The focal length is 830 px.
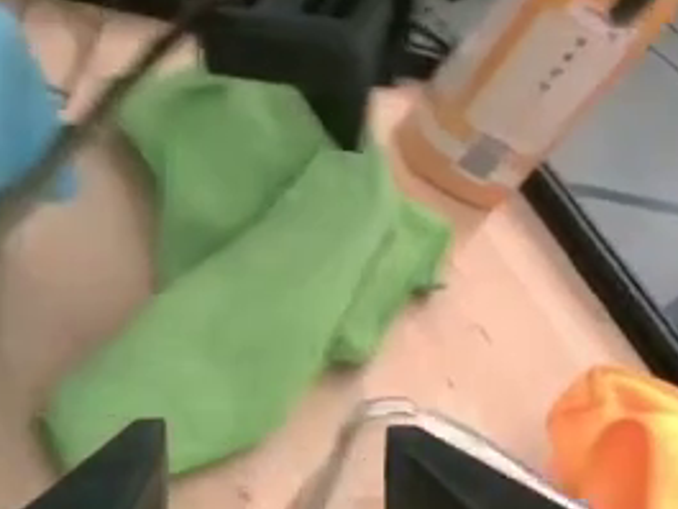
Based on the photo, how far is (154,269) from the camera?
1.100ft

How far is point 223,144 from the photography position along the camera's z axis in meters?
0.37

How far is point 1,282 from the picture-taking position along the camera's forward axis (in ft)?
0.94

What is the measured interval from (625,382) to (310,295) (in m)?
0.14

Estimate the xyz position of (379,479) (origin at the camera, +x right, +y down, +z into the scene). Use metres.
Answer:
(0.015, 0.088, 0.324)

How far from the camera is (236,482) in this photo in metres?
0.28

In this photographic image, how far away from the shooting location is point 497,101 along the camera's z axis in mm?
473

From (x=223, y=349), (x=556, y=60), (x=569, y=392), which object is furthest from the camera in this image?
(x=556, y=60)

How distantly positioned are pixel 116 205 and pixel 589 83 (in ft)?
0.85

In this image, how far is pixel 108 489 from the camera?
7.8 centimetres

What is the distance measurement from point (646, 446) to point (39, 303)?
23.6cm

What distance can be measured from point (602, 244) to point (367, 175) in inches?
9.04

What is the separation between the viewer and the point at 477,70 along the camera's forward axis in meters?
0.48

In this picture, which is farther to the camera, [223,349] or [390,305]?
[390,305]

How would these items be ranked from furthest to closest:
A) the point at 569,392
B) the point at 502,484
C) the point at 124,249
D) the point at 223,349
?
the point at 569,392
the point at 124,249
the point at 223,349
the point at 502,484

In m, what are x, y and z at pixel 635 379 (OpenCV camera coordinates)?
(0.123, 0.054, 0.370)

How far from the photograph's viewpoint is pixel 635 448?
33.8 centimetres

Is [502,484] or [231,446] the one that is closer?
[502,484]

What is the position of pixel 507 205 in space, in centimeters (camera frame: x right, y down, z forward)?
(10.4, -3.0, 55.4)

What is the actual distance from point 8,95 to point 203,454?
13.0 centimetres

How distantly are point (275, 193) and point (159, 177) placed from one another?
51 millimetres

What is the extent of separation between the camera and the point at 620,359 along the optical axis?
49.6cm

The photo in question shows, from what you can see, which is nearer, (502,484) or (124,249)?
(502,484)
